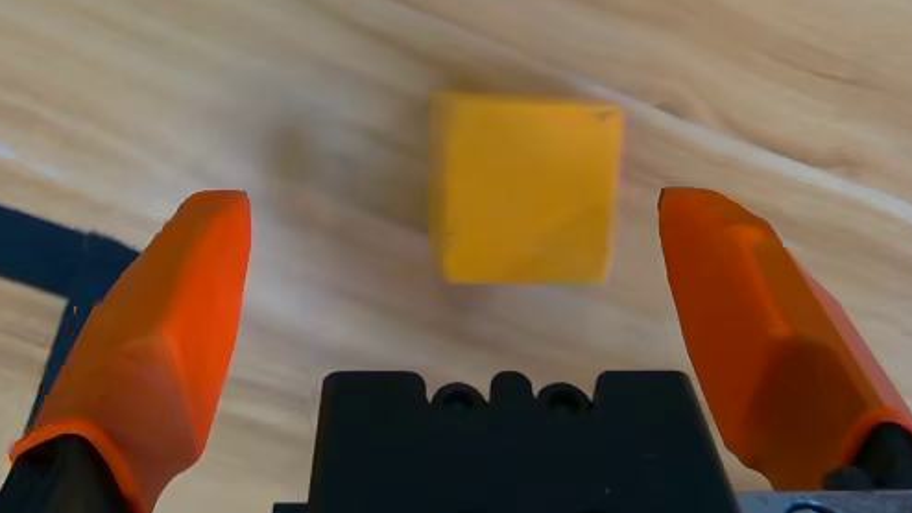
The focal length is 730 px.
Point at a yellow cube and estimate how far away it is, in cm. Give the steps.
Location: (528, 167)
Edges: (525, 280), (529, 98)
Apparent size = sqrt((529 - 525)**2 + (280 - 98)**2) = 182 px
Actual size ~ 4.1 cm
Distance from the camera = focal length * actual size / apparent size = 730 * 4.1 / 182 = 16.4 cm
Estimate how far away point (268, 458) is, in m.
0.208
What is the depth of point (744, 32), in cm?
19.5
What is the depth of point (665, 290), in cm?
20.7
